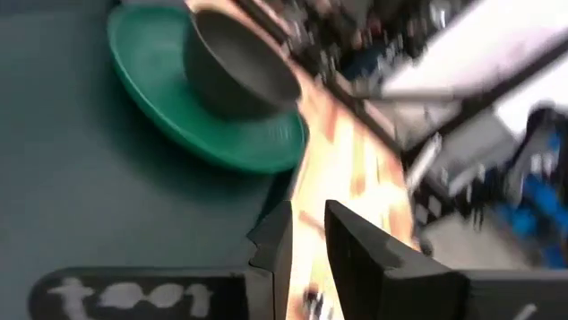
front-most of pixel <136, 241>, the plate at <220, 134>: Pixel <136, 241>
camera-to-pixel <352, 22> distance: 0.64 m
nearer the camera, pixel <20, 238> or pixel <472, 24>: Pixel <20, 238>
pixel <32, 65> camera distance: 0.24 m
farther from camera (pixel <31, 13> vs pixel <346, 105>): Pixel <346, 105>
